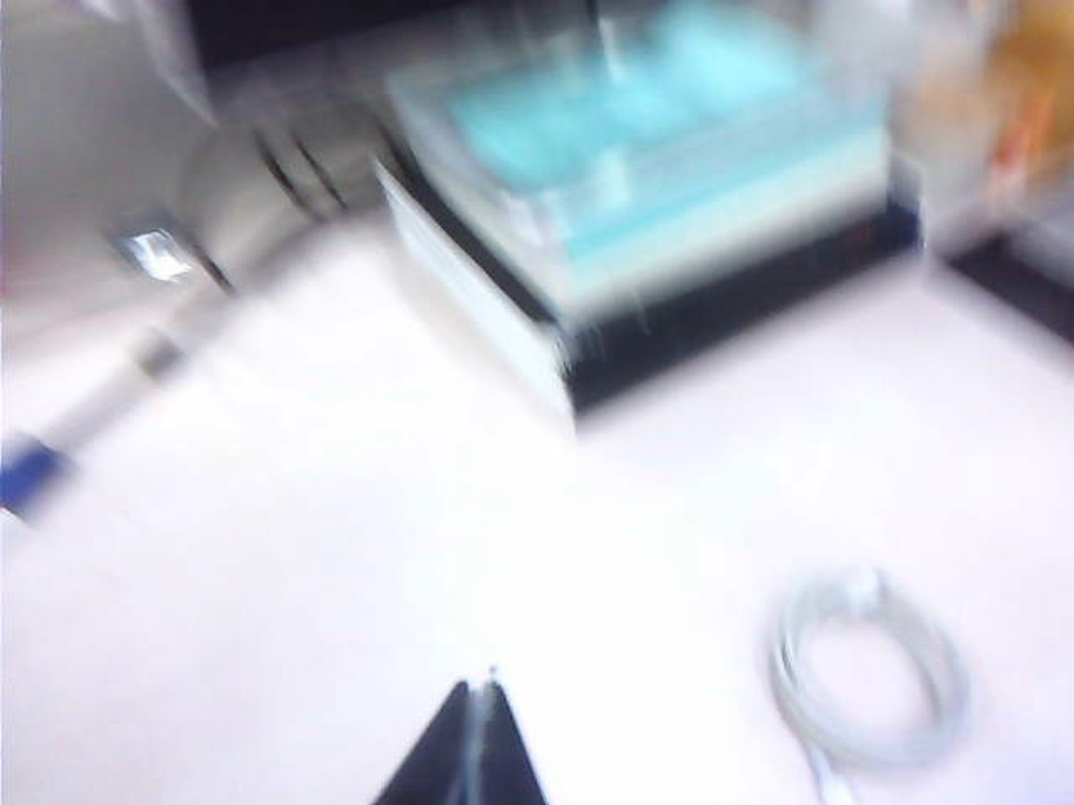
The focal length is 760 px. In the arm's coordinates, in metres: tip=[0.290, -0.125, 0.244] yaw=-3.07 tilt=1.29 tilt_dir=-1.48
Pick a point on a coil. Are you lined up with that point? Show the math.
Coil: at (868, 671)
Going straight down, the gripper lands: below the image
Gap right in the image ≈ 0.136 m
Gap up in the image ≈ 0.111 m
Image right, in the arm's axes = (cos(yaw), sin(yaw)) = (cos(-3.07), sin(-3.07)) = (-0.997, -0.072)
Image up, in the arm's axes = (-sin(yaw), cos(yaw)) = (0.072, -0.997)
Move = gap right × image right + gap up × image up = 0.136 × (-0.997, -0.072) + 0.111 × (0.072, -0.997) = (-0.128, -0.120) m
New position = tip + move = (0.290, -0.125) + (-0.128, -0.120) = (0.162, -0.245) m
Length of the move = √((-0.128)² + (-0.120)²) = 0.175 m
Lined up (within 0.02 m)? 0.175 ≥ 0.02, so no
